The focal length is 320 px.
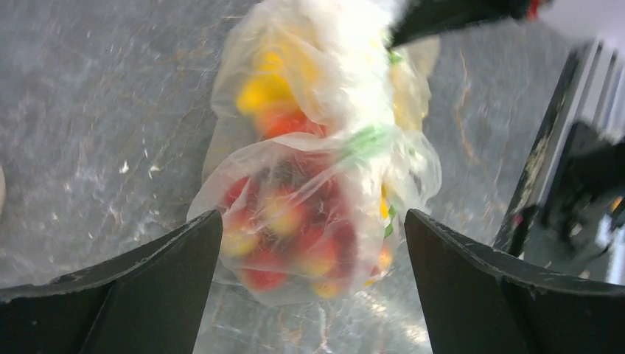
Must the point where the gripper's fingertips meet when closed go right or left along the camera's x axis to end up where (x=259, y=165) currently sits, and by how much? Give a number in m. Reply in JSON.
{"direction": "left", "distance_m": 0.035}

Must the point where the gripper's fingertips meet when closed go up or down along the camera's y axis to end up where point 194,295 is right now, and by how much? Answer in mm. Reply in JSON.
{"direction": "down", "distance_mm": 24}

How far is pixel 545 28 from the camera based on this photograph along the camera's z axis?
53.1 centimetres

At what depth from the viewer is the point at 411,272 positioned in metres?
0.324

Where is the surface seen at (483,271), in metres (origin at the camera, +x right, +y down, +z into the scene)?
(0.042, 0.024, 0.081)

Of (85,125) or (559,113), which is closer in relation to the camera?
(85,125)

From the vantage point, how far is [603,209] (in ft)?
1.328

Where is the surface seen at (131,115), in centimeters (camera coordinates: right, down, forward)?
(-18.1, -6.1, 30.8)

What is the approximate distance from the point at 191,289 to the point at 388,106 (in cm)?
14.8

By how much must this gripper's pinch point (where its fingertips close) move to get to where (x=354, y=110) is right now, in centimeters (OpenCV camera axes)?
(2.3, -5.7, 3.5)

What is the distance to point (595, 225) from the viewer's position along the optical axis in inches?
15.55

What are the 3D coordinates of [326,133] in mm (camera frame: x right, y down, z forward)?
(5, -27, 192)

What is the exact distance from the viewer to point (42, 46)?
0.309m

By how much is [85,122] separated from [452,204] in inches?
15.23

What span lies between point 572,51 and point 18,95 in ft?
2.470

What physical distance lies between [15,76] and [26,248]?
163 mm

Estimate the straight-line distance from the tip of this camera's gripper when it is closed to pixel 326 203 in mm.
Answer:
45

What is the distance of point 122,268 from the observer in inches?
3.21

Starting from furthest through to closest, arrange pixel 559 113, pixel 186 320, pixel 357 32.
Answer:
1. pixel 559 113
2. pixel 357 32
3. pixel 186 320

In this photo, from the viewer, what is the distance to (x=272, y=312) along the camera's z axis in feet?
0.917

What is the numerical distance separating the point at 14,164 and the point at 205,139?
15.6 cm

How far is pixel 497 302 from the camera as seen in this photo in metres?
0.074

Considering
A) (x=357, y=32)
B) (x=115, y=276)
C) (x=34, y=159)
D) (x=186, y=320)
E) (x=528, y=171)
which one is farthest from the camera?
(x=528, y=171)

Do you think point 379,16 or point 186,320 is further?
point 379,16

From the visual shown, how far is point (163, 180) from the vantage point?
0.295 metres

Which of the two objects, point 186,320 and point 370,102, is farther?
point 370,102

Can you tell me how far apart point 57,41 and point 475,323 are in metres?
0.417
